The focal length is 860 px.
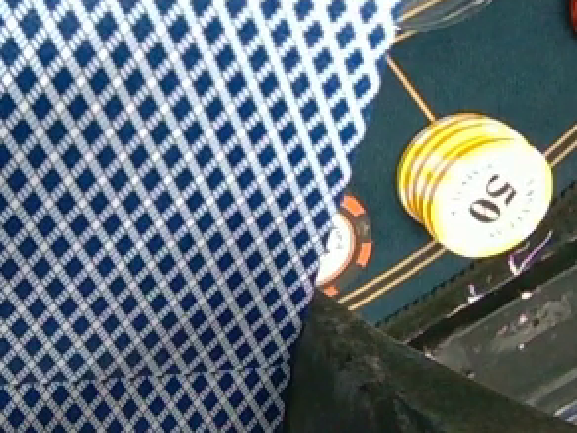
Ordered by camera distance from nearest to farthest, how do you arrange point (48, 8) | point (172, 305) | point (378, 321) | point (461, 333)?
1. point (48, 8)
2. point (172, 305)
3. point (378, 321)
4. point (461, 333)

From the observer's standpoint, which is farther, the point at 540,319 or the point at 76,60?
the point at 540,319

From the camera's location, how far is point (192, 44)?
0.309ft

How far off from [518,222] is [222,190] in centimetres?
20.3

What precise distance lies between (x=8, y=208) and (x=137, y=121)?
0.019 metres

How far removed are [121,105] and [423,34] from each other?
0.626 ft

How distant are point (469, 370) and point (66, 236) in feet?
0.875

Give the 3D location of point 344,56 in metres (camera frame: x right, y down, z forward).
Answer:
(0.006, -0.018, 0.100)

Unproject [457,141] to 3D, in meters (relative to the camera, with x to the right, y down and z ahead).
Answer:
(0.050, -0.024, 0.281)

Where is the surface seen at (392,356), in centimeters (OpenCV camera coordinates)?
(1.1, 1.6, 10.5)

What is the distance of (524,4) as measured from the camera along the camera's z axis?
0.279 meters

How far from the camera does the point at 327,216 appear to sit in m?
0.114

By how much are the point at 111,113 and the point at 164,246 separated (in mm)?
20

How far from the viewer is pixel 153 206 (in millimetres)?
104

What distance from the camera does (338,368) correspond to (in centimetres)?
10.4

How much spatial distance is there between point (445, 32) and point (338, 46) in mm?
183

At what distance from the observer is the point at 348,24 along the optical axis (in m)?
0.098

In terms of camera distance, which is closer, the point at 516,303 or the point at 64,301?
the point at 64,301

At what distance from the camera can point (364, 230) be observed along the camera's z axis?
281 millimetres

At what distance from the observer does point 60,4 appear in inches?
3.45

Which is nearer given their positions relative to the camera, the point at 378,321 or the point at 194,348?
the point at 194,348

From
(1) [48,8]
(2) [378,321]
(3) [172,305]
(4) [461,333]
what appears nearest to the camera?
(1) [48,8]

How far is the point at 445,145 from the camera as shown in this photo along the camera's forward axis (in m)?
0.282
